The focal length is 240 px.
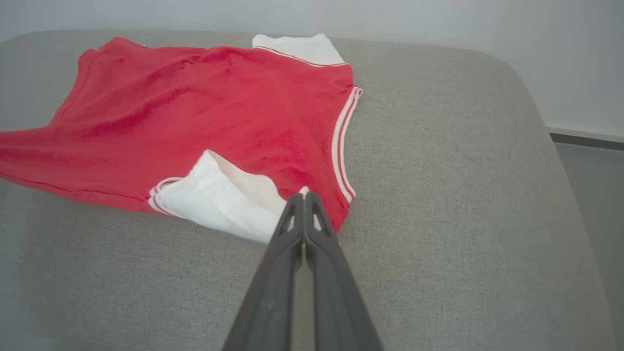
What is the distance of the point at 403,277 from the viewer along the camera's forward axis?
0.756 ft

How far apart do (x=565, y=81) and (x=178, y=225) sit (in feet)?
2.71

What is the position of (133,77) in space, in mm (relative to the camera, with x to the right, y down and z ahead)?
(-257, -166, 333)

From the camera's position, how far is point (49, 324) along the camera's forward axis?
220 millimetres

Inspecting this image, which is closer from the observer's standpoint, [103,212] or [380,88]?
[103,212]

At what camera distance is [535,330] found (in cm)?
21.3

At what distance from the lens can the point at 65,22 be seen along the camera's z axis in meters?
0.56

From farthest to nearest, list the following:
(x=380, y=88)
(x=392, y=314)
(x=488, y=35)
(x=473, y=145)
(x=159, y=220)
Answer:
(x=488, y=35) → (x=380, y=88) → (x=473, y=145) → (x=159, y=220) → (x=392, y=314)

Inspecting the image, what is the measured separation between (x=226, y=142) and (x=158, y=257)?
0.15 meters

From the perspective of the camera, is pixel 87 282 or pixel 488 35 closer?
pixel 87 282

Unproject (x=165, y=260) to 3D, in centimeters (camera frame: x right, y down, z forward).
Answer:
(-14.9, 6.7, 23.9)

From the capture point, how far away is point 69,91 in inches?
12.98

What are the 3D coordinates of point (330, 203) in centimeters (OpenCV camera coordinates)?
(1.9, 1.0, 24.5)

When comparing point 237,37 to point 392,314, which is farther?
point 237,37

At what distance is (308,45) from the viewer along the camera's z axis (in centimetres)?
37.6

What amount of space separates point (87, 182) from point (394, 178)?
0.35m

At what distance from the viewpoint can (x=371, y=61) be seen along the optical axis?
0.37 m

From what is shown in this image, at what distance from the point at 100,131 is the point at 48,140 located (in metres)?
0.07

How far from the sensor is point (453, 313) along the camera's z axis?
0.719 ft

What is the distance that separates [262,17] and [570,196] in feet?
2.03

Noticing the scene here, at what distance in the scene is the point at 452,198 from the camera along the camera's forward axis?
261 mm

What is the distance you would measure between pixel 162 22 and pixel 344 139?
579 mm

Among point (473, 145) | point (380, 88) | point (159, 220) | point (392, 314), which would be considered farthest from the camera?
point (380, 88)
